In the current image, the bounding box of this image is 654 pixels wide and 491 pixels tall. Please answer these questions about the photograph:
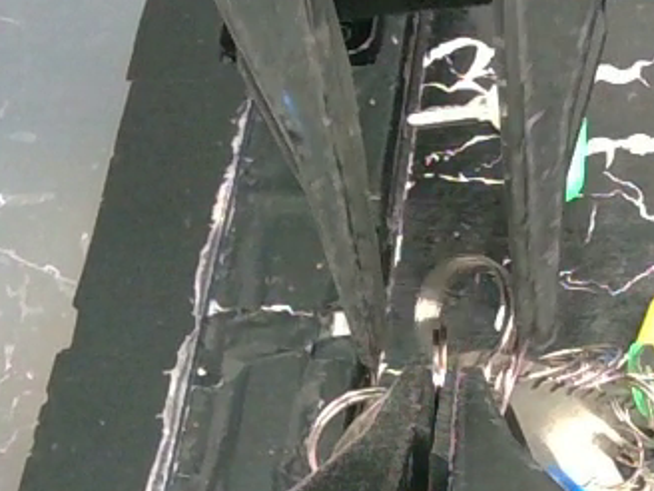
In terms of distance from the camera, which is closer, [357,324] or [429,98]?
[357,324]

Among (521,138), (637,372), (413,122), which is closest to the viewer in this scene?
(521,138)

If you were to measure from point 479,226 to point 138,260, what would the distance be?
137 millimetres

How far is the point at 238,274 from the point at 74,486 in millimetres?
96

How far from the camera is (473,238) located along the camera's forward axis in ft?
1.06

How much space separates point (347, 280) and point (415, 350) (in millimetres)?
166

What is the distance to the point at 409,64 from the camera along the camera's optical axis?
365mm

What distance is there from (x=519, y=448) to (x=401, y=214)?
0.24m

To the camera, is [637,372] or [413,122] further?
[413,122]

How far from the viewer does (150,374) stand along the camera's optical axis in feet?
1.11

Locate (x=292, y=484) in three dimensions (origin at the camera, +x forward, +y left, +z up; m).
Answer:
(0.308, 0.011, -0.084)

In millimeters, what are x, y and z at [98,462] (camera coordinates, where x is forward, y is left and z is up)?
(329, 81, -79)

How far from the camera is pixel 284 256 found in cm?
34.6

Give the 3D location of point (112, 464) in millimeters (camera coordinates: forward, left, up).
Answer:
(327, 75, -79)

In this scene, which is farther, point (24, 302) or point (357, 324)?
point (24, 302)

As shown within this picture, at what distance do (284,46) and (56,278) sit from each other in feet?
0.84

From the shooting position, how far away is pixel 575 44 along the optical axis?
0.13m

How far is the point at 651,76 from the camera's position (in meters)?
0.33

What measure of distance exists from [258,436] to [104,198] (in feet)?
0.41

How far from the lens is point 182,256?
35.6cm

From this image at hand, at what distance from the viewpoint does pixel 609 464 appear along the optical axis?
27.2cm

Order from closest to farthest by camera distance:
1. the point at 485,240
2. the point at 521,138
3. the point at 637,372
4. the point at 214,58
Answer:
the point at 521,138 < the point at 637,372 < the point at 485,240 < the point at 214,58

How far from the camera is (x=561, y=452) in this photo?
279mm
